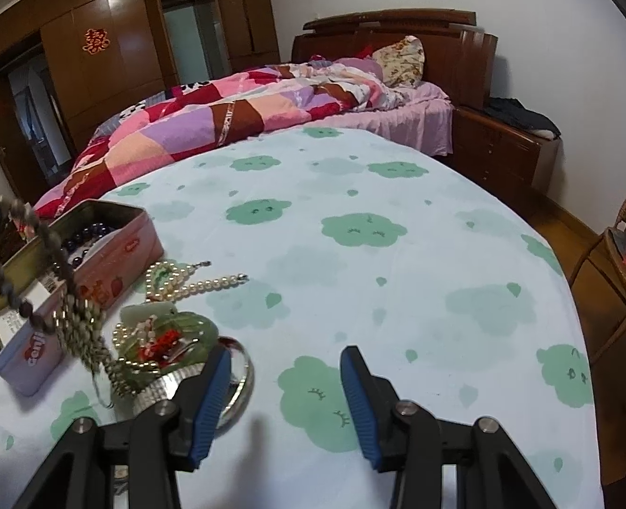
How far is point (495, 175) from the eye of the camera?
1.211 metres

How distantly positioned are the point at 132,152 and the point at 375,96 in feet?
3.312

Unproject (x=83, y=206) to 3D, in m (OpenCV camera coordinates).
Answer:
(-0.279, -0.067, 0.269)

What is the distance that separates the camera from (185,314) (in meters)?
0.166

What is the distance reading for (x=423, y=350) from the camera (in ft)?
0.491

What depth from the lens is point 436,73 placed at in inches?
52.25

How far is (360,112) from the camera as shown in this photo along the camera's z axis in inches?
44.53

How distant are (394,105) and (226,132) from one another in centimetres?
79.0

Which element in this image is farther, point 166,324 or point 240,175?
point 240,175

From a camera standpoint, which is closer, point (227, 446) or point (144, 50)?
point (227, 446)

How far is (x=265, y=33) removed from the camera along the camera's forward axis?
2.720m

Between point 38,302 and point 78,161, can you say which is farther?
point 78,161

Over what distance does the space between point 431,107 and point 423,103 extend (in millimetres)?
42

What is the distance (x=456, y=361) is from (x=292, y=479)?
106 millimetres

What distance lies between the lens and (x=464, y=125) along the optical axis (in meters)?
1.247

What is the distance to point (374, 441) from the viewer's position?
0.220 ft

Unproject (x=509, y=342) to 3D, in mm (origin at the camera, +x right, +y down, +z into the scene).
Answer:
(121, 49, 140)

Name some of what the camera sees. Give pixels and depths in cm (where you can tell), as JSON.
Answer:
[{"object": "bead string", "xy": [46, 236]}, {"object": "round table", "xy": [384, 288], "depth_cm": 19.1}, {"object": "wardrobe", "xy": [101, 53]}, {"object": "silver bangle", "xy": [238, 391]}, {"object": "pearl necklace", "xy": [190, 289]}, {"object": "gold chain tassel", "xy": [83, 335]}]
